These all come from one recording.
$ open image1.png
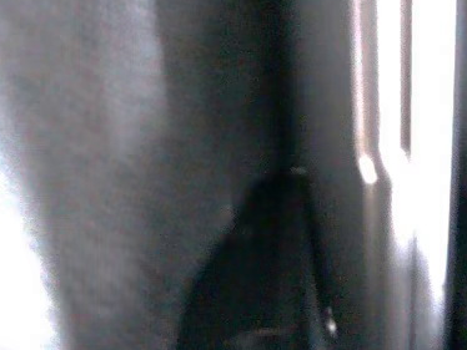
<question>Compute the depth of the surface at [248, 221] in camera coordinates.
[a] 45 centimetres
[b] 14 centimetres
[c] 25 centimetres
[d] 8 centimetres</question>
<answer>d</answer>
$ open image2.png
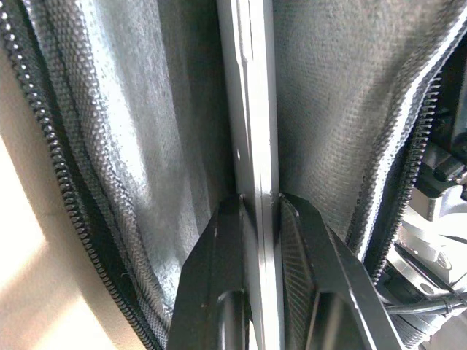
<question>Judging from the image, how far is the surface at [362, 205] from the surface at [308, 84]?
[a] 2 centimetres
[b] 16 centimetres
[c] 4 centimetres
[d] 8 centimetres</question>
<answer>c</answer>
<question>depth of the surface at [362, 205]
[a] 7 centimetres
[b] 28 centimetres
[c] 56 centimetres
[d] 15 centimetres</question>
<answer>a</answer>
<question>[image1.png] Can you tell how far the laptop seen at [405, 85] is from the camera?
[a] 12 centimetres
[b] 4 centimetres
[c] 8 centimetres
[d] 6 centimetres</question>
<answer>d</answer>
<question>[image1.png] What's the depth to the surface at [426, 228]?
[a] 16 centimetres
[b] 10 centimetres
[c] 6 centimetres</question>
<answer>c</answer>
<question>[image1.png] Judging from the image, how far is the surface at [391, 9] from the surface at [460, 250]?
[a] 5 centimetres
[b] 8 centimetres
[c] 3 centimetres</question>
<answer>c</answer>
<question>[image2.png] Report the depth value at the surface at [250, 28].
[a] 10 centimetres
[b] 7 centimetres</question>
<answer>b</answer>
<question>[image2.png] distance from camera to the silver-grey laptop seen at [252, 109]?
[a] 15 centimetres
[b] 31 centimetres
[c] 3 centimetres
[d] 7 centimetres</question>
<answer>d</answer>
